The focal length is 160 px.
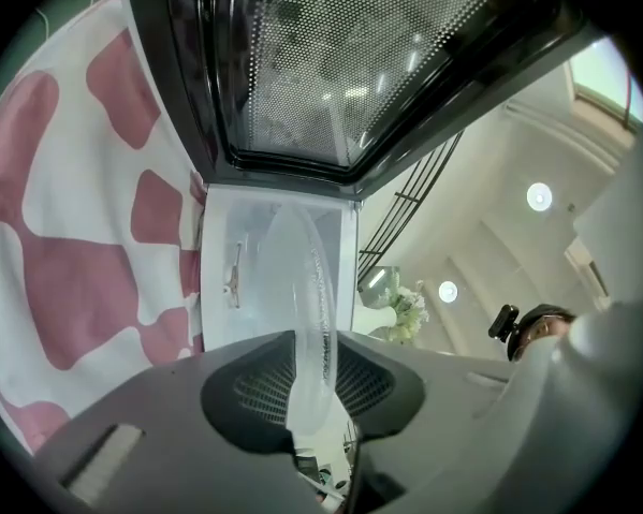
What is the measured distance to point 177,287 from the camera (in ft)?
0.475

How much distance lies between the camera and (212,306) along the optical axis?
19.0 cm

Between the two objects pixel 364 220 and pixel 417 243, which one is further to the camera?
pixel 417 243

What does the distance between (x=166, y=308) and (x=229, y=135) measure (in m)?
0.186

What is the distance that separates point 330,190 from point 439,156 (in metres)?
3.162

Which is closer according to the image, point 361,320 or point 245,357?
point 245,357

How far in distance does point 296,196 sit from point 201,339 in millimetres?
267

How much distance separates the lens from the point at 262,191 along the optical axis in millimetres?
210

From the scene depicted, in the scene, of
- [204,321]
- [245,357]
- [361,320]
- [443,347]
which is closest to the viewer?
[245,357]

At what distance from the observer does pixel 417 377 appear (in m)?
0.054

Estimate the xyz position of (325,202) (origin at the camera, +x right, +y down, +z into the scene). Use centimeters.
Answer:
(0.7, -8.5, 24.3)

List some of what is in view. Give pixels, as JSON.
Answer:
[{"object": "plate", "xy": [306, 295]}]

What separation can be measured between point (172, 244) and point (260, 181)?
126 millimetres

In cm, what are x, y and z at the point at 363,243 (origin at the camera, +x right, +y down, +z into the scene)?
(87.9, -29.3, 334.7)

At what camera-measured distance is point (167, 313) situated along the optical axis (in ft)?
0.399

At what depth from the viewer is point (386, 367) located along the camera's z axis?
6.4 cm

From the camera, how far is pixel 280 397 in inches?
3.37

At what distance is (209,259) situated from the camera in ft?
0.622
